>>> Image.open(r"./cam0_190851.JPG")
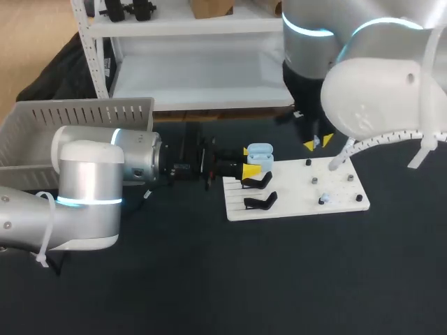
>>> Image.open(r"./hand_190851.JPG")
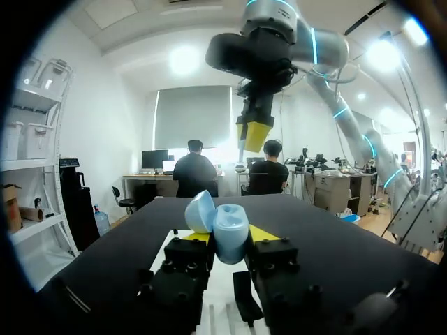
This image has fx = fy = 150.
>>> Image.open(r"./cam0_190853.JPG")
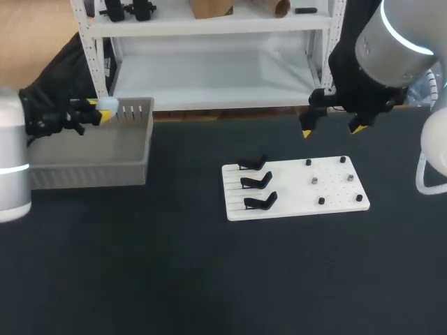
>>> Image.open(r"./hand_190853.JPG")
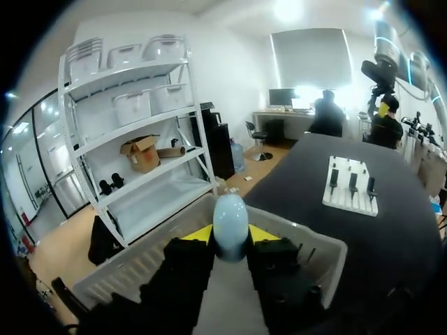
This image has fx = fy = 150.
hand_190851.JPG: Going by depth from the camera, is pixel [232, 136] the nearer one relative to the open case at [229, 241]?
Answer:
No.
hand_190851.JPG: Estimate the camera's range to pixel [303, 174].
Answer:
The camera is 2.06 m from pixel [303, 174].
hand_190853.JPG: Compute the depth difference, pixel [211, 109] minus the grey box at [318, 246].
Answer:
1.74 m behind.
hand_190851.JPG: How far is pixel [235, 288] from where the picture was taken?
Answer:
Depth: 0.13 m.
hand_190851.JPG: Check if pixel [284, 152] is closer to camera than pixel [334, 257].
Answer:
No.
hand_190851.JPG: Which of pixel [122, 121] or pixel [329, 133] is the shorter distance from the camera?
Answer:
The closer one is pixel [122, 121].
